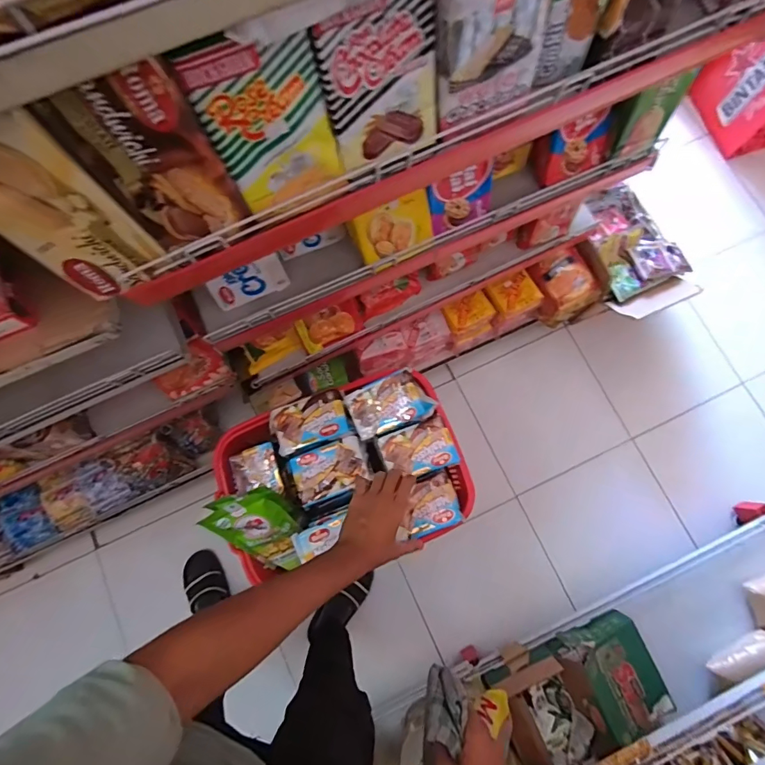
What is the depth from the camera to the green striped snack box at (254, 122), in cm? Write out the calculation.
Edges: (220, 35), (290, 200)
Physical size across the view ~ 17.0 cm
Apparent size = sqrt((290 - 220)**2 + (200 - 35)**2) = 179 px
Focal length ~ 440 px
Distance = focal length * physical size / apparent size = 440 * 17.0 / 179 = 41.8 cm
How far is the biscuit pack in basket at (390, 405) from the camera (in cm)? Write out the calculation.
Edges: (356, 432), (435, 400)
Physical size across the view ~ 13.5 cm
Apparent size = sqrt((435 - 356)**2 + (432 - 400)**2) = 85 px
Distance = focal length * physical size / apparent size = 440 * 13.5 / 85 = 69.9 cm
